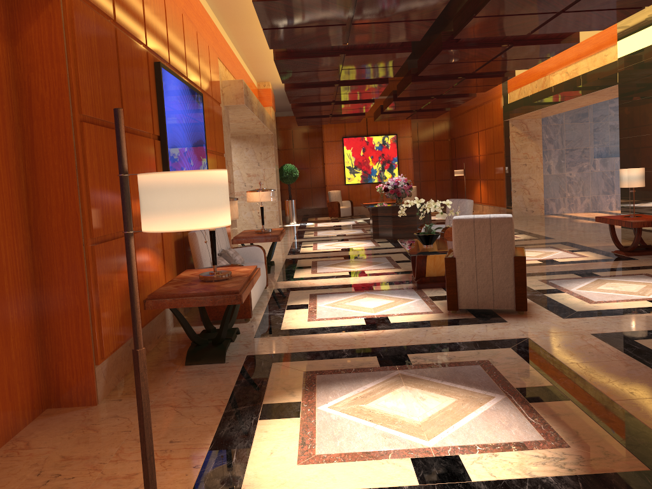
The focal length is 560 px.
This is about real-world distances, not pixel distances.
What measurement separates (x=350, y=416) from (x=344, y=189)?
1750 cm

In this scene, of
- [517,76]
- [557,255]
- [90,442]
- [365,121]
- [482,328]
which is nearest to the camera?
[90,442]

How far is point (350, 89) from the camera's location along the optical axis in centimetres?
1217

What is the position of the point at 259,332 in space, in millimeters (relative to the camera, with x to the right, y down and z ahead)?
(-618, 1029, 5239)

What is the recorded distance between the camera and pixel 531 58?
392 inches

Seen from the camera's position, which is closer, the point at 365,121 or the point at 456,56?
the point at 456,56

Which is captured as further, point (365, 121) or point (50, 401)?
point (365, 121)

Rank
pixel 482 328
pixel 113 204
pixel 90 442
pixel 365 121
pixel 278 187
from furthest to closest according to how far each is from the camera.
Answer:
pixel 365 121 → pixel 278 187 → pixel 482 328 → pixel 113 204 → pixel 90 442

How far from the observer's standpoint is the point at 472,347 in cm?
441

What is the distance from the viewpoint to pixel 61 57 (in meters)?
3.52

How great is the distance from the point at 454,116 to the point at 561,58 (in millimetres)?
9638

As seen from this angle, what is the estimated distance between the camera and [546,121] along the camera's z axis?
15994 mm

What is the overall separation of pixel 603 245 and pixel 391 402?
292 inches

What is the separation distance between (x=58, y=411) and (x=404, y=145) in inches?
708

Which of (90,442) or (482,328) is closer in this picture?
(90,442)

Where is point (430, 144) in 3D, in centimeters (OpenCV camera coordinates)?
(419, -313, 2272)

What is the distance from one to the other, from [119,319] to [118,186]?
0.98 m

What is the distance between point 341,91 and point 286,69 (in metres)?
2.99

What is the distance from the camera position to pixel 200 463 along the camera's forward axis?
2831 millimetres

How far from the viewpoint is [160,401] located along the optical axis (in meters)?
3.69

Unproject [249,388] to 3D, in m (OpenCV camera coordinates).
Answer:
(-0.52, 1.13, 3.82)

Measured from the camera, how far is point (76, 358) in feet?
12.0

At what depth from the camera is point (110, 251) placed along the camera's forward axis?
3.95 m
